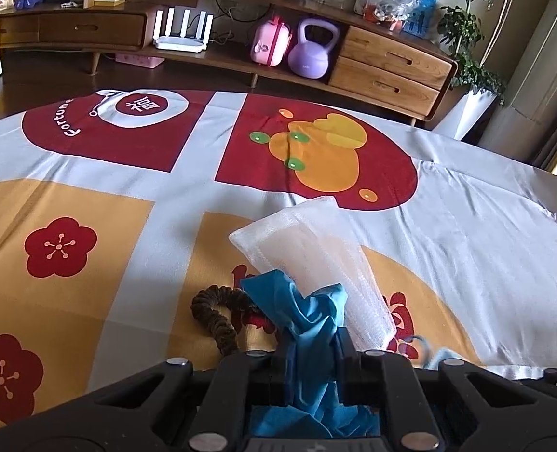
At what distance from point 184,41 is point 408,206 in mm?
1512

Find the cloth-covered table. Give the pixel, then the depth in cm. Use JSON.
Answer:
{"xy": [487, 228], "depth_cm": 36.2}

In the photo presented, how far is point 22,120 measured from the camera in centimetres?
31.2

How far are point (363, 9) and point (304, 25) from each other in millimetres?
334

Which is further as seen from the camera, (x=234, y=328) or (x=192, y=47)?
(x=192, y=47)

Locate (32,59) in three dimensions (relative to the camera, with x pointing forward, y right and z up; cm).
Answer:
(146.9, -135.7, 92.0)

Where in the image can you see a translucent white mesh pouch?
(314, 252)

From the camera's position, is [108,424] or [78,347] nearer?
[108,424]

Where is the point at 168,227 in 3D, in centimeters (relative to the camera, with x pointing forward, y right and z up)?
(25.5, -8.0, 0.0)

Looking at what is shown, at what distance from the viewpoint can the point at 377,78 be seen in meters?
1.462

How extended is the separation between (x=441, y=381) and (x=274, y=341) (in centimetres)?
12.9

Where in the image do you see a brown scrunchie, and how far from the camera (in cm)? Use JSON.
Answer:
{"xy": [217, 314], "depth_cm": 19.9}

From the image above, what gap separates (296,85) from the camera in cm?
161.2

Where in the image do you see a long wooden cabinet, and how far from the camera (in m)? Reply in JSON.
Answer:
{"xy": [391, 69], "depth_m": 1.425}

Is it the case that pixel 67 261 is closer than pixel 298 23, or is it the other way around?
pixel 67 261

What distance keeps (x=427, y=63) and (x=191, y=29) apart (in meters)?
1.094

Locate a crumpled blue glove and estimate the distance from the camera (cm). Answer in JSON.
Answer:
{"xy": [304, 314], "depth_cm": 14.3}

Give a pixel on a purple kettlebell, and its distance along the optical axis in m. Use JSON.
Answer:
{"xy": [311, 52], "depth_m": 1.418}

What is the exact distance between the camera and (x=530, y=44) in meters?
1.317

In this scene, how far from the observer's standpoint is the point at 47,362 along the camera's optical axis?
0.160 m

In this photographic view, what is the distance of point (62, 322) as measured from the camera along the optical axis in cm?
18.0

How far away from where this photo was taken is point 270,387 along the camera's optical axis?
0.089 meters

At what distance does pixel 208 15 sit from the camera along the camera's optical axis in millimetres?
1452
